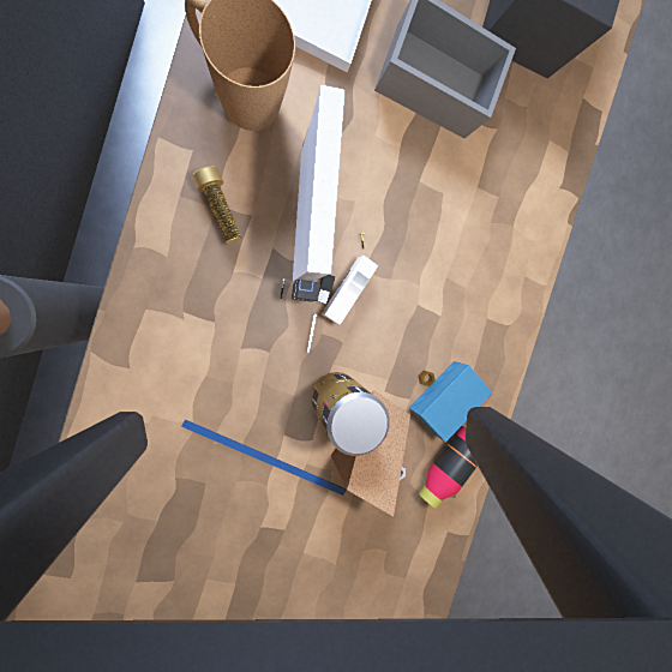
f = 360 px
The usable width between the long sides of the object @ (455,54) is 7cm.
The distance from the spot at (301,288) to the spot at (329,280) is 7cm.
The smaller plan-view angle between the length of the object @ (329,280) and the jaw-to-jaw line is 72 deg.
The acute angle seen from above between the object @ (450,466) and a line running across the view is 50 deg.
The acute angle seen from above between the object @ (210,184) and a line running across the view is 68 deg.
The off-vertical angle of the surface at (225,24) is 4 deg.
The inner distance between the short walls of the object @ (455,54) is 12cm.
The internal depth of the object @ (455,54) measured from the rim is 5cm.
